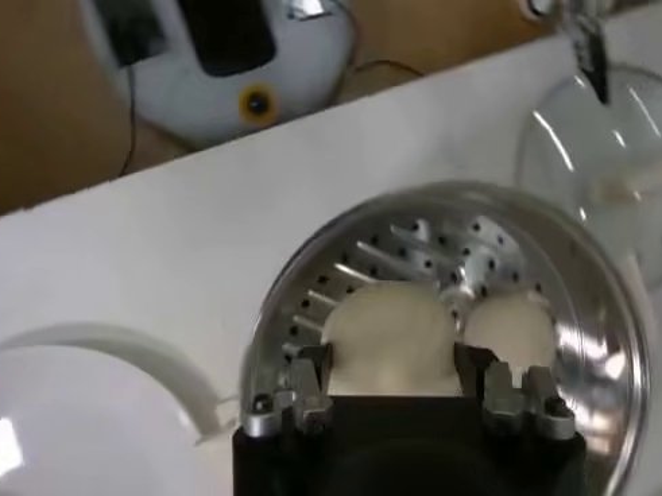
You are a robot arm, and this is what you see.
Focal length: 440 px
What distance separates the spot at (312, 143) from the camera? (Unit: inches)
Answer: 19.7
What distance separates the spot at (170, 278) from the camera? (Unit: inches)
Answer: 19.1
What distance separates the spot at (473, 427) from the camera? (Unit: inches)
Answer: 5.8
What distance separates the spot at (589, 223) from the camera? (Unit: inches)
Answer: 20.2
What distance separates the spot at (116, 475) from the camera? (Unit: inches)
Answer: 18.7
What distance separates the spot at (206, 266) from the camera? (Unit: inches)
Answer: 19.2
